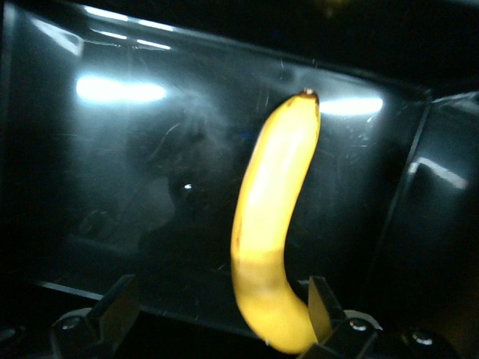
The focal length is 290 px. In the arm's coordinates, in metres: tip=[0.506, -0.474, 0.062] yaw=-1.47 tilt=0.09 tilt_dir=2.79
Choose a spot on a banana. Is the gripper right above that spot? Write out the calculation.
Banana: pixel (273, 217)
Going straight down, the gripper lands at: (228, 268)
Error right in the image ≈ 0.030 m
Error up in the image ≈ 0.037 m
Image right, in the arm's axes = (cos(yaw), sin(yaw)) = (cos(-1.47), sin(-1.47)) = (0.101, -0.995)
Image up, in the arm's axes = (-sin(yaw), cos(yaw)) = (0.995, 0.101)
Move = error right * image right + error up * image up = 0.030 * (0.101, -0.995) + 0.037 * (0.995, 0.101) = (0.040, -0.026) m
Target = tip + move = (0.506, -0.474) + (0.040, -0.026) = (0.546, -0.500) m
Distance to move = sqrt(0.040^2 + (-0.026)^2) = 0.048 m
Lined up (within 0.02 m)? 0.048 >= 0.02, so no
